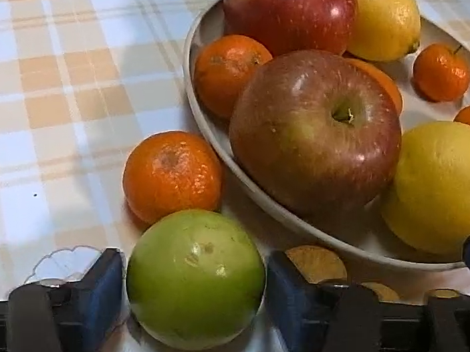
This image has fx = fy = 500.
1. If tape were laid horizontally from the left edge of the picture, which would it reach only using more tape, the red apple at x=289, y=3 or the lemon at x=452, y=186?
The lemon.
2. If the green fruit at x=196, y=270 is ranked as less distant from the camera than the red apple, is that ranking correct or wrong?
Correct.
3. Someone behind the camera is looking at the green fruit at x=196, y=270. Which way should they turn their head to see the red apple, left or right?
Right.
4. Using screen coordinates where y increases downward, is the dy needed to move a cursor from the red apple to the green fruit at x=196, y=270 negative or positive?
Positive.
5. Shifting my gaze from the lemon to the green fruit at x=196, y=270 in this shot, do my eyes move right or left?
Left.
